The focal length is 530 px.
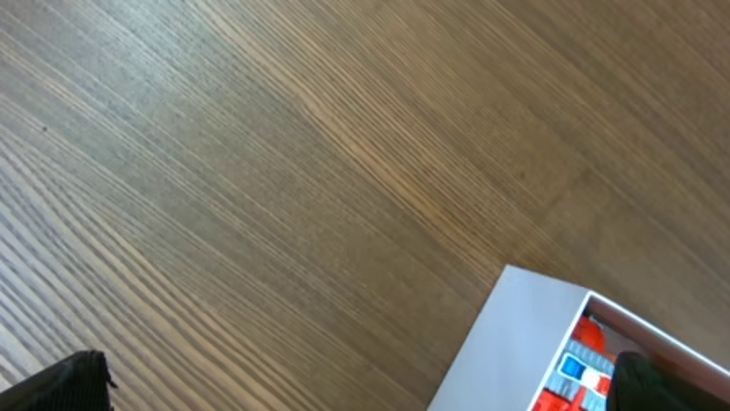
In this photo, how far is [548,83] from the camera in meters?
0.339

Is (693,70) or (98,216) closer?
(98,216)

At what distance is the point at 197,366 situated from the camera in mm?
305

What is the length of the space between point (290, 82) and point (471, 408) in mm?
209

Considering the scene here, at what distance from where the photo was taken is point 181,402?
30.4 centimetres

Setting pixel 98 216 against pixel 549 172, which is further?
pixel 549 172

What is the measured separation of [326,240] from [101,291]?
12.9 cm

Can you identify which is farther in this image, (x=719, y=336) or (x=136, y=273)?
(x=719, y=336)

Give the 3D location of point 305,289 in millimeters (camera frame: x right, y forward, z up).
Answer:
(-35, 314, -49)

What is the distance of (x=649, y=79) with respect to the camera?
351 millimetres

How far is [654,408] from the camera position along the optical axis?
0.082 meters

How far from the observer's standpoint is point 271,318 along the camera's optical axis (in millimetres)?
311

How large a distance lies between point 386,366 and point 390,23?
208mm

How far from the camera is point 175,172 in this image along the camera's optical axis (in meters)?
0.302

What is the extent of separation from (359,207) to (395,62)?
0.300 feet

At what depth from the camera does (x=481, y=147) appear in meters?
0.332

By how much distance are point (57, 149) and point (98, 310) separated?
9.3 cm

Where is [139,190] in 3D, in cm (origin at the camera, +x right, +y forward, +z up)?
(-12.8, 29.9, 0.9)

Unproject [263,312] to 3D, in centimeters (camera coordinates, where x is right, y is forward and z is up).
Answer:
(-5.9, 31.0, -6.2)

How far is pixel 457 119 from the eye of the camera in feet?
1.079
